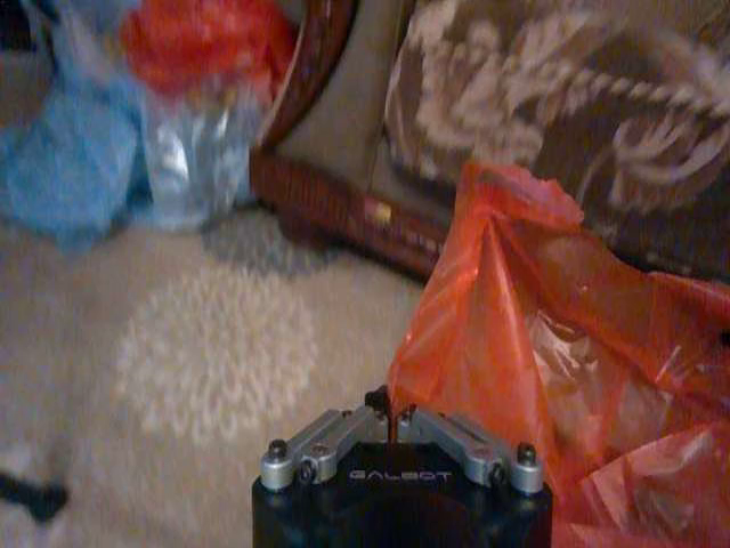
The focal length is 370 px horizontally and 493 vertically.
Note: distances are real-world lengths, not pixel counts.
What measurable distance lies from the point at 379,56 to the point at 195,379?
0.508 m

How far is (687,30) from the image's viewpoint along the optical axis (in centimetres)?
51.8

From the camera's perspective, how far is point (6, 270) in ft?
2.146

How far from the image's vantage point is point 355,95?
0.681 metres

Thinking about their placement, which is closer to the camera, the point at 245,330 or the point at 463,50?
the point at 463,50

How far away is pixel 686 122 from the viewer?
0.489 metres

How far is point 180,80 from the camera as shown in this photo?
2.574ft

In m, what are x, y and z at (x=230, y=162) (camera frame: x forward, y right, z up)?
(0.834, -0.315, 0.194)

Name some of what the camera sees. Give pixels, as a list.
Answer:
- red garbage bag [549, 364]

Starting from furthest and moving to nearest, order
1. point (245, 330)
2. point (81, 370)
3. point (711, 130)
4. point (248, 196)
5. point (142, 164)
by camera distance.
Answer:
point (248, 196) > point (142, 164) > point (245, 330) > point (81, 370) > point (711, 130)

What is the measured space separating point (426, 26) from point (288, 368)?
0.476 meters

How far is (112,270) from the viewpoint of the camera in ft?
2.328

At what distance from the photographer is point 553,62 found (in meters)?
0.522

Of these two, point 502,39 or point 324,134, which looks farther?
point 324,134

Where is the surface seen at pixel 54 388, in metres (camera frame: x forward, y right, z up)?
(0.533, -0.459, -0.121)

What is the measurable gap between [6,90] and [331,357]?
116.6 cm

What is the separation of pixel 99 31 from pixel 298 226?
0.548m

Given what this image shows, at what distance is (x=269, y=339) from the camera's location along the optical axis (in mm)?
681
